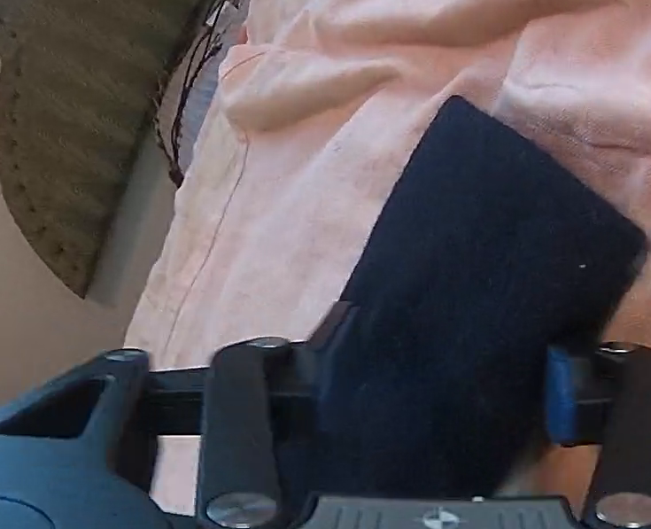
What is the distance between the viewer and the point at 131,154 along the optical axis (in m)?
1.26

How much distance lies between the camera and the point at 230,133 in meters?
0.44

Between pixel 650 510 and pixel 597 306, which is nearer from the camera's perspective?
pixel 650 510

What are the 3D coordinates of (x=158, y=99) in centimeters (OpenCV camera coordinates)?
(-33.2, -30.7, 122.3)

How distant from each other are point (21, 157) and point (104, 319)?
1.254 ft

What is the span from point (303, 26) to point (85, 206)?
3.587ft

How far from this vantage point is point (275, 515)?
6.2 cm

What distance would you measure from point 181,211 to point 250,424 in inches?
17.36

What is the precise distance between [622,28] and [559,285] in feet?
0.20

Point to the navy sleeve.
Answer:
(492, 225)

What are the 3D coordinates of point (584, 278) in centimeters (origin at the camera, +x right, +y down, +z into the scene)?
(4.6, 0.3, 11.3)

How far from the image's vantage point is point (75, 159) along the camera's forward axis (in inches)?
48.54

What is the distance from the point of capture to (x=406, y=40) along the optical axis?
219 mm

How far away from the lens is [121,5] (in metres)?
1.16

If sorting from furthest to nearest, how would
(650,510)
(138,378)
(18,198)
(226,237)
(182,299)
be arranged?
(18,198), (182,299), (226,237), (138,378), (650,510)

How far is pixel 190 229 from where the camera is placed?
460 mm

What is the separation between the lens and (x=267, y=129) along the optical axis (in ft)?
1.13

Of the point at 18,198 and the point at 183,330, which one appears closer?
the point at 183,330
